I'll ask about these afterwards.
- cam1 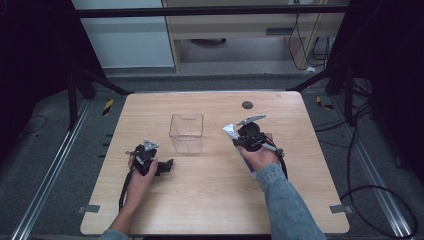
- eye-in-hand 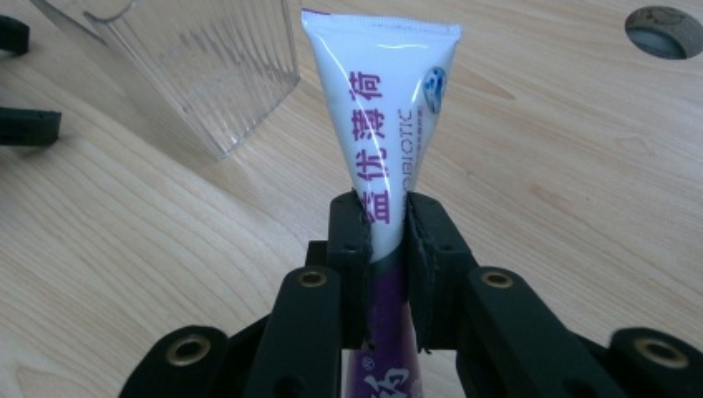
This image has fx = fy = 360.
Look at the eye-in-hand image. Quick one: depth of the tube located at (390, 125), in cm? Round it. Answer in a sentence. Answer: Seen from the camera, the tube located at (390, 125) lies at a depth of 8 cm.
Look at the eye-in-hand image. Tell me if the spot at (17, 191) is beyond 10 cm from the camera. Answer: Yes
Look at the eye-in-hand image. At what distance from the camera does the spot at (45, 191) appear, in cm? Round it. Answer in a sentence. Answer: From the lens, the spot at (45, 191) is about 22 cm away.
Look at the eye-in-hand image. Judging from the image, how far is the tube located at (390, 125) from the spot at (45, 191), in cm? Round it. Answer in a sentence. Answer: The Euclidean distance from the tube located at (390, 125) to the spot at (45, 191) measures 24 cm.
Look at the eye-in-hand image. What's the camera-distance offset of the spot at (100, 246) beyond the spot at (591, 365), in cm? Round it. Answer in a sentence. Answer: Behind the spot at (591, 365), at a greater camera distance, sits the spot at (100, 246), by 16 cm.
